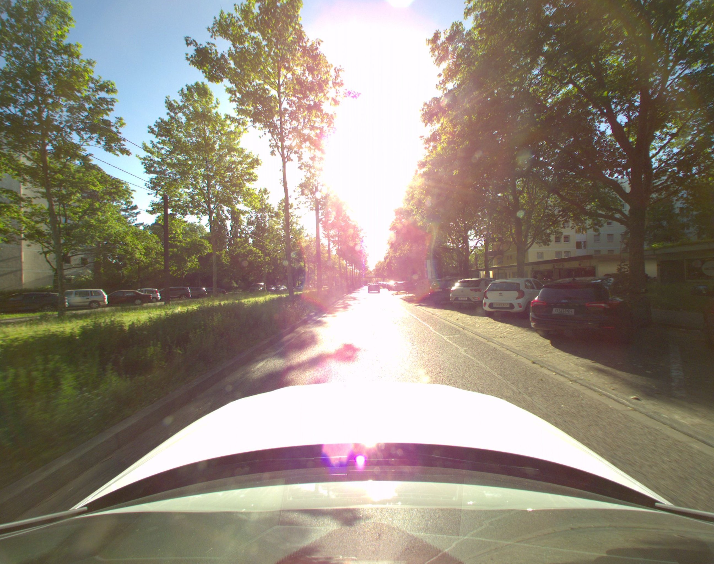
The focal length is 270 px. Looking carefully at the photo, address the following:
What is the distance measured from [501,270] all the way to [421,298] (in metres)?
43.7

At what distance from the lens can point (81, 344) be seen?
3.56m

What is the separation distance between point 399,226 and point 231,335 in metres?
33.9

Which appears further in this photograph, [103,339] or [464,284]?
[464,284]

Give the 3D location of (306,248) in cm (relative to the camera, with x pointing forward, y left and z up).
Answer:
(6057, 1263, 705)

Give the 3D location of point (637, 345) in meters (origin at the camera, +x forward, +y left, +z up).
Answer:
(5.69, -5.87, -1.37)

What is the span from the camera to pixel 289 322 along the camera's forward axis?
30.2 ft

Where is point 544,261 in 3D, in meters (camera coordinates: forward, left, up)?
(38.06, -26.03, 2.70)

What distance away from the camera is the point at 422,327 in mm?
9265

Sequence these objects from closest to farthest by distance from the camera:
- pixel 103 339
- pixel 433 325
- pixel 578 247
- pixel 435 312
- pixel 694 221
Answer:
pixel 103 339 → pixel 433 325 → pixel 435 312 → pixel 694 221 → pixel 578 247

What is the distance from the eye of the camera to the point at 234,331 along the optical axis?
6172mm

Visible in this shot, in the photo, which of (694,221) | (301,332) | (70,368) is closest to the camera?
(70,368)

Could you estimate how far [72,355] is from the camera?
3.05 m

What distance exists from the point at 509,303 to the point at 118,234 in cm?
3595

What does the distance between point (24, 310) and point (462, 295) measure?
28840 millimetres

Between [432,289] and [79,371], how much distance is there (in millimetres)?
15801

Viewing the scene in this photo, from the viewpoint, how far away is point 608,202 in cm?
2038

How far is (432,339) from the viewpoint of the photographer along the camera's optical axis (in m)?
7.18

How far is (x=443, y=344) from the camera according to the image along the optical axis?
672cm

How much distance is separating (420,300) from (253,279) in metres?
51.7

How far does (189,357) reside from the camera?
4627 millimetres

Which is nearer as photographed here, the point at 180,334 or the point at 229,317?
the point at 180,334

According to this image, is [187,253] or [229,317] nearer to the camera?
[229,317]
